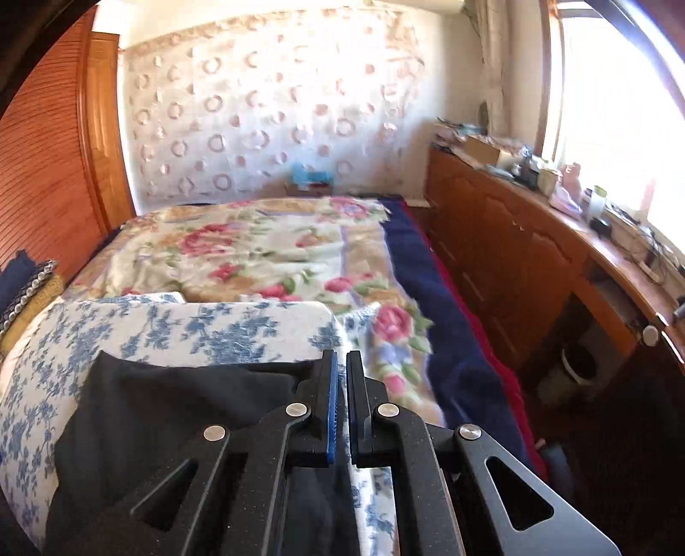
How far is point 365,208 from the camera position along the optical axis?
1.202 meters

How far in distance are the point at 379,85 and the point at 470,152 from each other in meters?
0.776

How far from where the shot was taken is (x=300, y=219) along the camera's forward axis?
3.586 ft

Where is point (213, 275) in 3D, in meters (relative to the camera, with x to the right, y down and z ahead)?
(-0.385, -0.059, 0.769)

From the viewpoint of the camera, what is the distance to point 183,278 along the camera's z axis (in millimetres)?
747

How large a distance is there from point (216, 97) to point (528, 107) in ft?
6.760

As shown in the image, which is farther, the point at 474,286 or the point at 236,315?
the point at 474,286

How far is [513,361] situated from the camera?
1044 mm

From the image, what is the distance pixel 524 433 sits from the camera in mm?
404

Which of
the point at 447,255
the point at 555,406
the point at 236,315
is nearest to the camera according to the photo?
the point at 236,315

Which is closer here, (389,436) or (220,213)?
(389,436)

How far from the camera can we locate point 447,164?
1.521 m

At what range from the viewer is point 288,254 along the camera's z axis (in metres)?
0.871

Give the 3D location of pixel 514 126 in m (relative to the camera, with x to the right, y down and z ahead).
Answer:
(1.148, -1.092, 1.201)

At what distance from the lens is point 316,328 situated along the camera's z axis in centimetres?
24.9

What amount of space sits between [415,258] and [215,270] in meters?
0.661

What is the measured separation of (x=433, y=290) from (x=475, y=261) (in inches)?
31.30

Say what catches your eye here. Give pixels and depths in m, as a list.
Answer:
- wooden cabinet (514, 265): 1.028 m
- rose-patterned blanket (266, 252): 0.880 m
